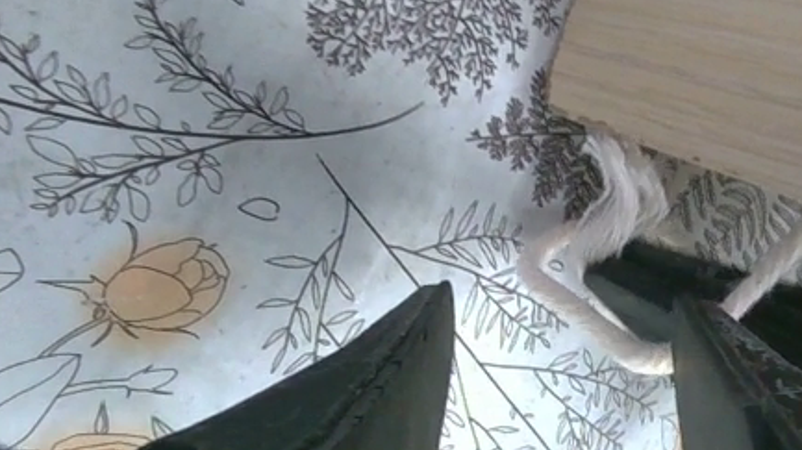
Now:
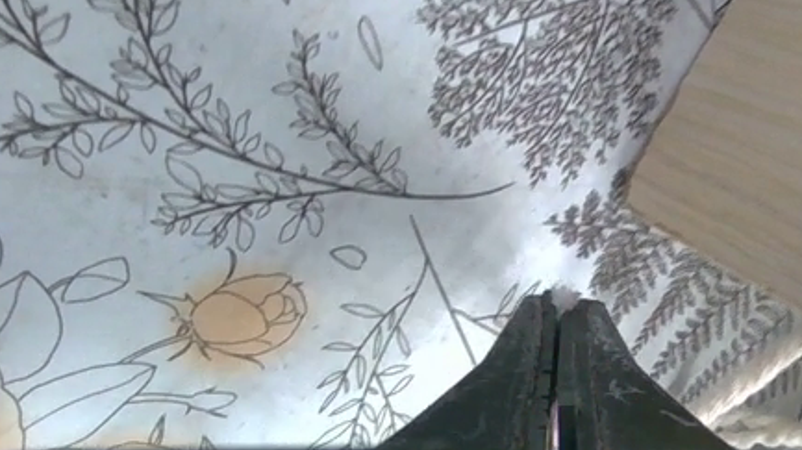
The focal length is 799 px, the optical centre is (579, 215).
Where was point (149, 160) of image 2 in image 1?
[8, 142]
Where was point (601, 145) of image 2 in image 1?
[509, 48]
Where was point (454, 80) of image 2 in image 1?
[328, 4]
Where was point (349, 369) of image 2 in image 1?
[291, 324]
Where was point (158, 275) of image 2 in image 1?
[54, 260]
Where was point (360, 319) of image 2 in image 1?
[290, 271]
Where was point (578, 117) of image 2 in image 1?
[477, 22]
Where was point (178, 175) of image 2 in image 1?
[46, 152]
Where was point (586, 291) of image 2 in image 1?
[531, 205]
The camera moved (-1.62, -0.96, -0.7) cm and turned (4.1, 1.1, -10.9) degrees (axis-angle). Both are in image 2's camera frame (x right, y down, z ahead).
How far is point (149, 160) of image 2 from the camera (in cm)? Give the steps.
Same point in image 1: (8, 142)
Lens distortion: too large to triangulate
Estimated depth ≈ 12.0 cm
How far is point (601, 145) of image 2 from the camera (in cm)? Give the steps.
Same point in image 1: (509, 48)
Lens distortion: small
Without the rotation = (509, 48) rotated by (-4.1, -1.1, 10.9) degrees = (522, 95)
Shift in x = 522 − 601 = -79 px
Pixels from centre = 522 − 579 = -57 px
Depth = (focal length × move right − pixels from centre × move ahead) ÷ shift = (799 × (-1.62) − (-57) × (-0.7)) ÷ (-79) = (-1294.38 − 39.9) ÷ (-79) = -1334.28 ÷ (-79) = 16.9 cm
